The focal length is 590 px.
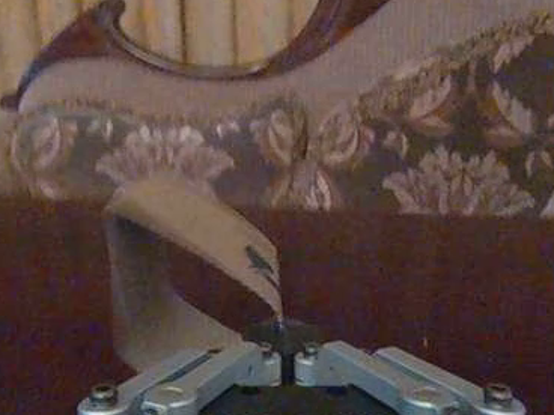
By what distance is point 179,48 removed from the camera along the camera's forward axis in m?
2.04

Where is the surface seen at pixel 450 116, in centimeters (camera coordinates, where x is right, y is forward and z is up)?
(36.4, 125.1, 19.2)

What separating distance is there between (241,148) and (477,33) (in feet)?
1.83

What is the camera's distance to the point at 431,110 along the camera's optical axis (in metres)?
1.26

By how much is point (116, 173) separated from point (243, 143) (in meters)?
0.30

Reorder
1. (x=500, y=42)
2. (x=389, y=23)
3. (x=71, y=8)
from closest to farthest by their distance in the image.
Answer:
1. (x=500, y=42)
2. (x=389, y=23)
3. (x=71, y=8)

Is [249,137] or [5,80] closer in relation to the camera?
[249,137]

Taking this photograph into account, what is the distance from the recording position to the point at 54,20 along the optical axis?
2.05 m

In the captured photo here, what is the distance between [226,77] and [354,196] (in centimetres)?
49.2

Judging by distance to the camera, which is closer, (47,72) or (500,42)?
(500,42)

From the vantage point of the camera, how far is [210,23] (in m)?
2.01

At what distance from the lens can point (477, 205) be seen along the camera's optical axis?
1237 mm

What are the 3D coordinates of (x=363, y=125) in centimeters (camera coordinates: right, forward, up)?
(18.6, 128.3, 17.8)

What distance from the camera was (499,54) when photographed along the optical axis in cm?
122.1

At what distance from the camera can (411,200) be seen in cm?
125.6

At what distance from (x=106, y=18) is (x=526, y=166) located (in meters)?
1.08

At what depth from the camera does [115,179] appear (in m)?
1.33

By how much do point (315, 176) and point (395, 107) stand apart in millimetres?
227

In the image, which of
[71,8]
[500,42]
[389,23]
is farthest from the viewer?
[71,8]

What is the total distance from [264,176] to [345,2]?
50.6cm

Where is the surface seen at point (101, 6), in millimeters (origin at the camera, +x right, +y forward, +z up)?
(-459, 1513, 528)

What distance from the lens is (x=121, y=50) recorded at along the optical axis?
1539 millimetres

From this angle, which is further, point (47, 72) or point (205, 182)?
point (47, 72)
